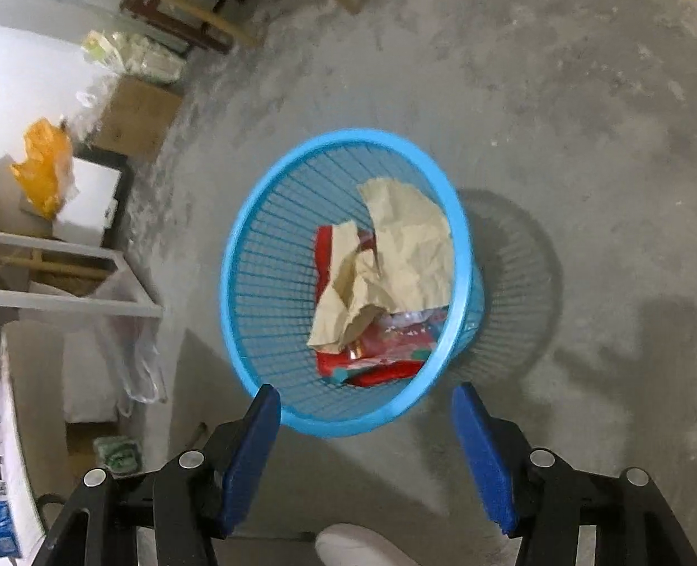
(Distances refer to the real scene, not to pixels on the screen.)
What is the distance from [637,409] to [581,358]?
4.00 inches

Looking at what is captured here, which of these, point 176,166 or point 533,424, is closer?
point 533,424

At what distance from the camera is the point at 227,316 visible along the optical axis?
346mm

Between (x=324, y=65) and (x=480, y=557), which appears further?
(x=324, y=65)

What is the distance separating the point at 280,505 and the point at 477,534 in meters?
0.378

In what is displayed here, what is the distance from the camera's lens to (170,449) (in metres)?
0.816

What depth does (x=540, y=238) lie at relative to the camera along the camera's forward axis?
0.376 meters

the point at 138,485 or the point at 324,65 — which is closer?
the point at 138,485

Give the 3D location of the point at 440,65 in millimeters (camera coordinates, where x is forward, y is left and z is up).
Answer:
(486, -149, 372)

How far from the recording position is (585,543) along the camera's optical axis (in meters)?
0.261

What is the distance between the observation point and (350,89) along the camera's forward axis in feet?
1.947

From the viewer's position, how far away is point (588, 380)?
1.048ft

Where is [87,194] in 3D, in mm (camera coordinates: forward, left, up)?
(1162, 1150, 409)

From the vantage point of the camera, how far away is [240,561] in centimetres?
60.1

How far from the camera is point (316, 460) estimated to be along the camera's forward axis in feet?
1.706

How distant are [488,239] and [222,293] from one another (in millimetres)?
327

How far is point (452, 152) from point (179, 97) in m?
1.146
